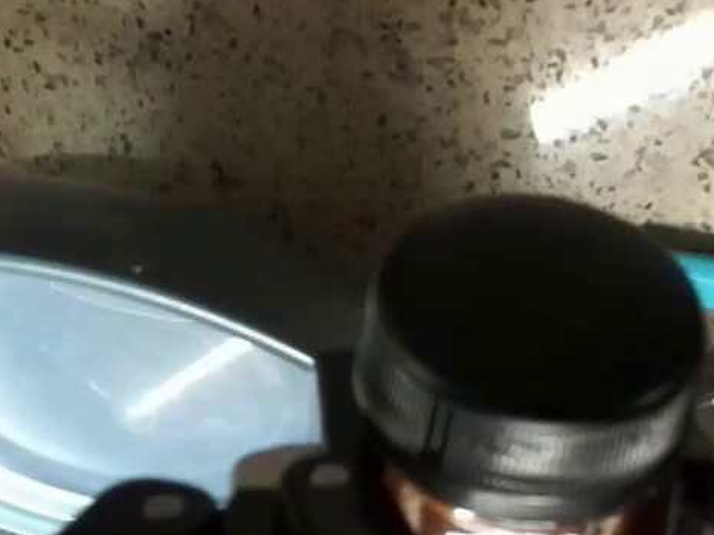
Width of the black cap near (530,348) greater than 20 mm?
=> Yes
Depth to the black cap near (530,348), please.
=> The depth is 12.5 cm.
